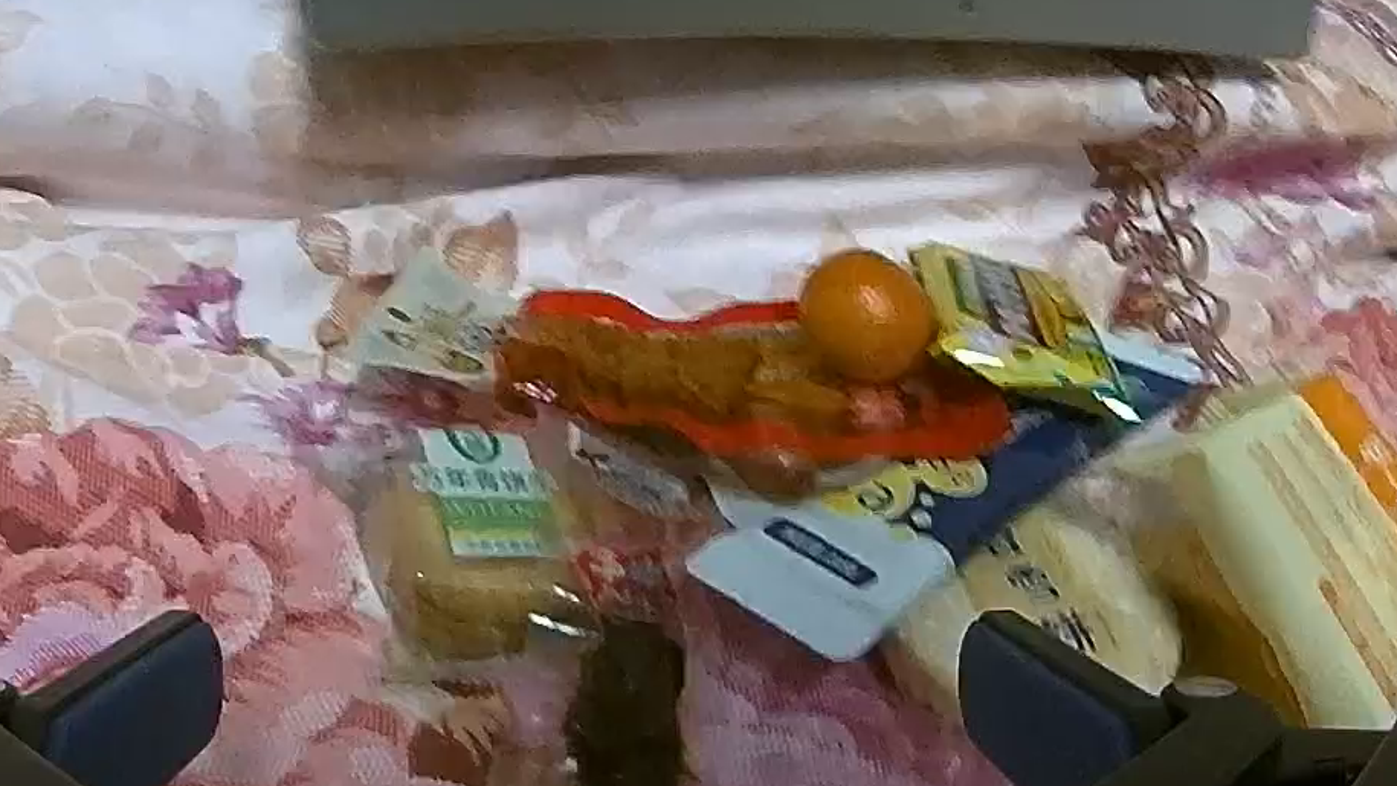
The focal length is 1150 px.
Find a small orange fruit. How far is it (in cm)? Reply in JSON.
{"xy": [864, 315], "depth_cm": 28.3}
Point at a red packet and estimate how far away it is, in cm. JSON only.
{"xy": [732, 383], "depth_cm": 28.3}
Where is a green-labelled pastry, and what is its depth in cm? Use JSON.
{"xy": [483, 541], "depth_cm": 23.4}
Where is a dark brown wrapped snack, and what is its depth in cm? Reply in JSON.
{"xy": [628, 754], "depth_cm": 19.9}
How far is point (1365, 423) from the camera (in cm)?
21.5
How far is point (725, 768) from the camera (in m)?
0.22
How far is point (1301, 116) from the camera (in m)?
0.37
